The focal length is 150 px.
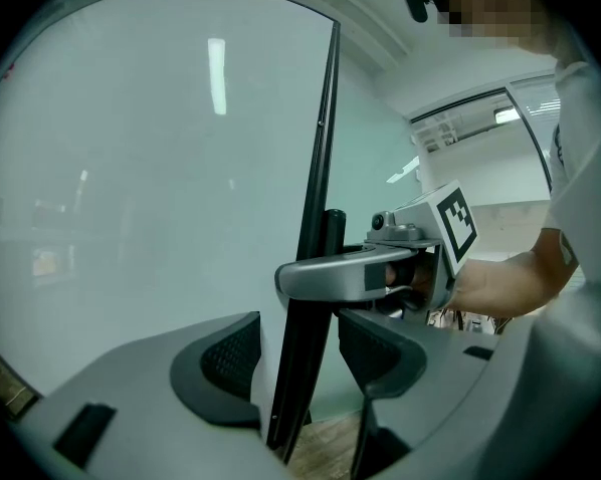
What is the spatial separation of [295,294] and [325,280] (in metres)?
0.02

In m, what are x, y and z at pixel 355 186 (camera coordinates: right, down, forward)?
(0.269, -0.264, 0.700)

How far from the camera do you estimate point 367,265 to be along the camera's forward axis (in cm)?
10.6

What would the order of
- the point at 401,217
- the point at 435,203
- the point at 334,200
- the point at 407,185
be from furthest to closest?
the point at 407,185 > the point at 334,200 > the point at 401,217 > the point at 435,203

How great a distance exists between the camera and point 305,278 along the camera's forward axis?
10.5cm

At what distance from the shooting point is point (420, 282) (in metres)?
0.12

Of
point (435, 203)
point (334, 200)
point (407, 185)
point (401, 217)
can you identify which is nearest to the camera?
point (435, 203)

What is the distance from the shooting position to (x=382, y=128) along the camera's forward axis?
2.599 ft

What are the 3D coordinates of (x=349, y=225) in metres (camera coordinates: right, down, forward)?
(0.225, -0.068, 0.682)

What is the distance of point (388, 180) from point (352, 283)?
88.8 cm

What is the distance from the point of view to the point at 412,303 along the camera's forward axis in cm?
11.9

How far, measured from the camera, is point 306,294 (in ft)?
0.34

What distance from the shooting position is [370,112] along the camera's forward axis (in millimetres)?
777

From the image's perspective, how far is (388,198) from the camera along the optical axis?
0.76 m

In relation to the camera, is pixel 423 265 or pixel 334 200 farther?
pixel 334 200

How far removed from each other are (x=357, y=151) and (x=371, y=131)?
0.765 ft

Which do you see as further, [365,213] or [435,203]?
[365,213]

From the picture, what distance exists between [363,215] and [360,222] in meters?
0.04

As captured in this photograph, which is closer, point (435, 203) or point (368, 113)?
point (435, 203)

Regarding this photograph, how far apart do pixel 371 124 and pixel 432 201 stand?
101.8cm

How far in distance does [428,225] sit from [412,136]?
4.517ft

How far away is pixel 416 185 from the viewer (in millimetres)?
855

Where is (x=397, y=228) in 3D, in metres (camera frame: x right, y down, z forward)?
(0.096, -0.012, 0.136)
